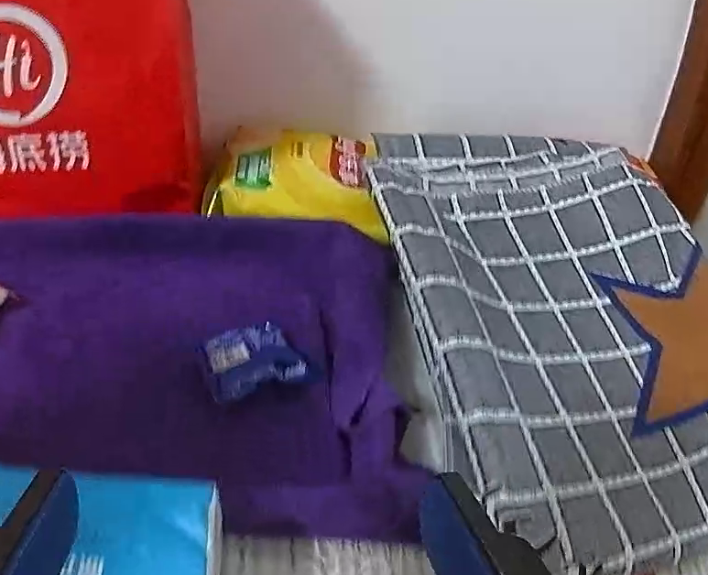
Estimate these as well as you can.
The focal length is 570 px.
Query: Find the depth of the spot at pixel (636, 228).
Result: Depth: 39.7 cm.
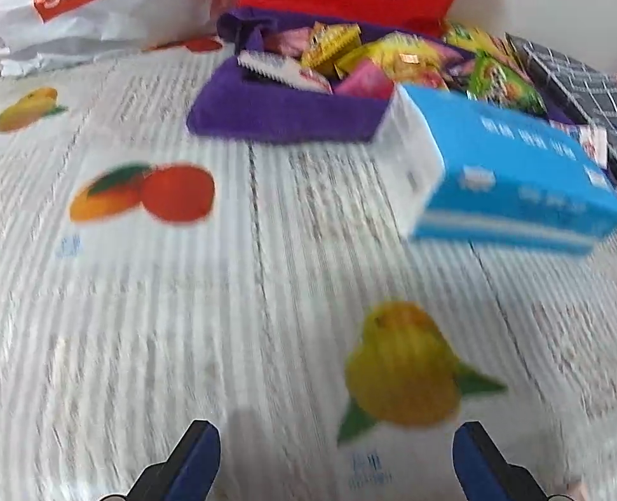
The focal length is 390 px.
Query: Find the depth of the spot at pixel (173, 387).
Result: Depth: 13.6 cm.
